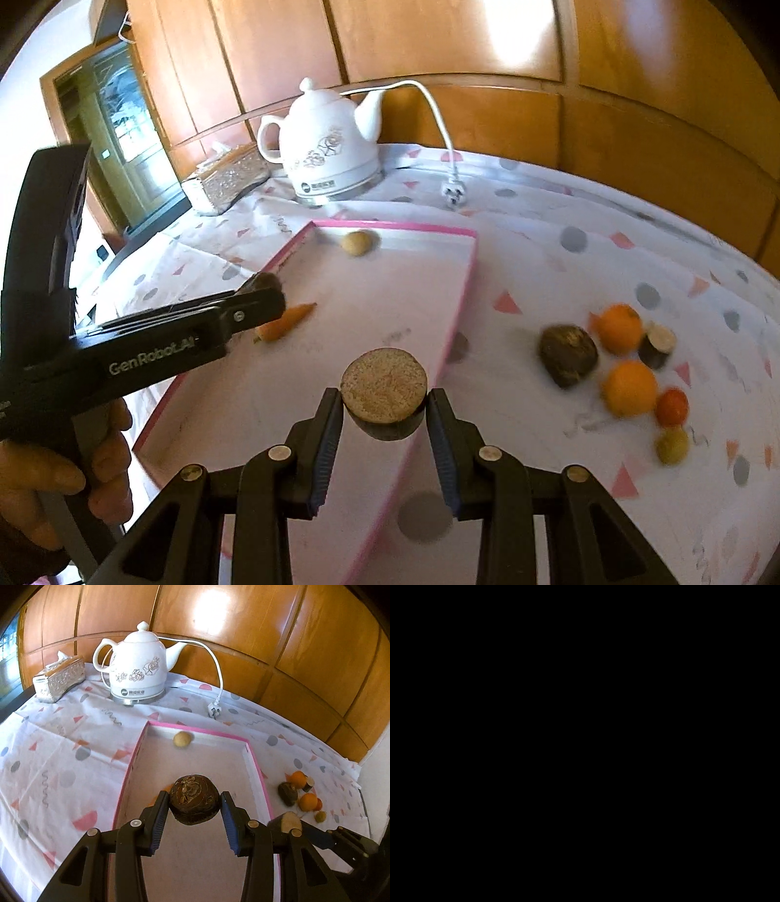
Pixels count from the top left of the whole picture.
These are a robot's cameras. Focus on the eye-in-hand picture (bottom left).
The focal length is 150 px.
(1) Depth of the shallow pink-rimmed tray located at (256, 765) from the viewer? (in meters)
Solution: Maybe 0.229 m.
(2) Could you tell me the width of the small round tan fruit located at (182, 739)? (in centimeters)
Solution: About 3.2 cm, judging by the image.
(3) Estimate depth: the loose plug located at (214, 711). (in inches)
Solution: It's 13.6 in away.
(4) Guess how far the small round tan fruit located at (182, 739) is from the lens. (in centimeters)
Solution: Around 24.1 cm.
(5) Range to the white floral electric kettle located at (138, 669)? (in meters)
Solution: Approximately 0.261 m.
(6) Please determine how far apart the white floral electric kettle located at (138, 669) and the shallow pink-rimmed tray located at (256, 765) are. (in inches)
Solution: Roughly 11.6 in.
